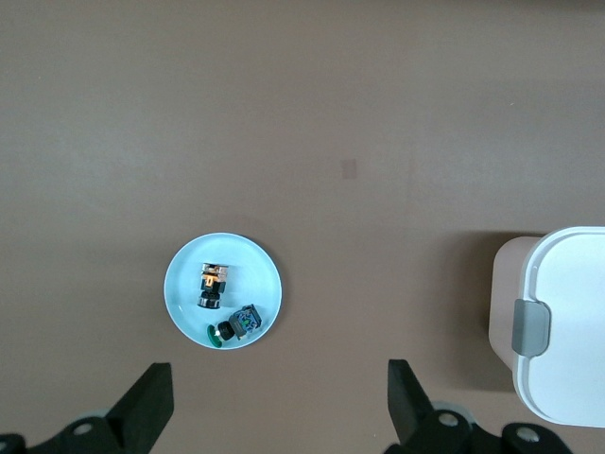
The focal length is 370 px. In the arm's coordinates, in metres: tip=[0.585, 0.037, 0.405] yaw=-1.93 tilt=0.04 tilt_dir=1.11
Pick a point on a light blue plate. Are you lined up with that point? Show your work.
Light blue plate: at (252, 276)
Where the gripper would land: (310, 248)
Error right in the picture ~ -0.093 m
Error up in the picture ~ -0.043 m
Picture right, in the arm's axes = (cos(yaw), sin(yaw)) = (cos(-1.93), sin(-1.93)) = (-0.352, -0.936)
Picture up, in the arm's axes = (-sin(yaw), cos(yaw)) = (0.936, -0.352)
Move = error right * picture right + error up * picture up = -0.093 * (-0.352, -0.936) + (-0.043) * (0.936, -0.352) = (-0.008, 0.102) m
New position = tip + move = (0.585, 0.037) + (-0.008, 0.102) = (0.577, 0.139) m
Length of the move = sqrt((-0.008)**2 + 0.102**2) = 0.102 m
Lined up (within 0.02 m)? 0.102 >= 0.02, so no
